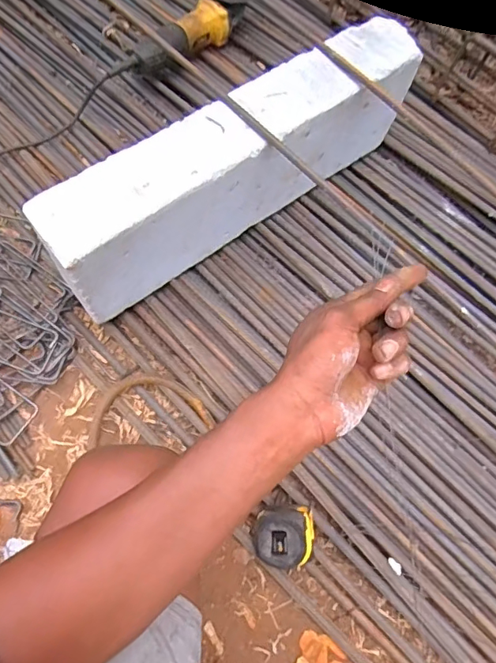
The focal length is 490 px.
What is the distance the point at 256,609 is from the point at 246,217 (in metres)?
0.566

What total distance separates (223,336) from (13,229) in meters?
0.406

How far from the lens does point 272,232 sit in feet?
2.765

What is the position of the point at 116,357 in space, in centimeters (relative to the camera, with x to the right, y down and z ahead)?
(-20.5, 4.0, 77.1)

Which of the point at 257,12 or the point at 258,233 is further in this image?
the point at 257,12

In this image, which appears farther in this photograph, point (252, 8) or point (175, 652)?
point (252, 8)

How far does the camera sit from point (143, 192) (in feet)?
1.993

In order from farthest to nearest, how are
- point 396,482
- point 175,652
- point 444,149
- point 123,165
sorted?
point 444,149 > point 396,482 > point 123,165 > point 175,652

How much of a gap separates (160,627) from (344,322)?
269mm

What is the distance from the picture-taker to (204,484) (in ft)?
1.085

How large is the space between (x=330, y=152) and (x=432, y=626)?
2.330 feet

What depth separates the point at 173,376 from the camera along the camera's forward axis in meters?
0.761

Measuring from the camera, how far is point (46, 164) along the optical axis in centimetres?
87.9

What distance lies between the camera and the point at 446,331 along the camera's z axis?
0.817 meters

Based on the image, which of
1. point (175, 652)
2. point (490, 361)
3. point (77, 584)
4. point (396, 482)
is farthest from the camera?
point (490, 361)

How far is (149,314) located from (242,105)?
33.1 cm

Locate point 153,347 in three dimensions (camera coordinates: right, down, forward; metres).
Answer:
(-0.147, 0.025, 0.772)

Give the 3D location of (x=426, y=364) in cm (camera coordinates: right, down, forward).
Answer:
(28.0, 5.1, 77.3)

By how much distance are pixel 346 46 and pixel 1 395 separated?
72.2 cm

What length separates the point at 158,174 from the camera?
0.617 meters

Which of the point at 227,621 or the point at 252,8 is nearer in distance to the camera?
the point at 227,621

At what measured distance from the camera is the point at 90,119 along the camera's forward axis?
90.1 centimetres

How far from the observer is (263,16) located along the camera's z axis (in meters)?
1.046
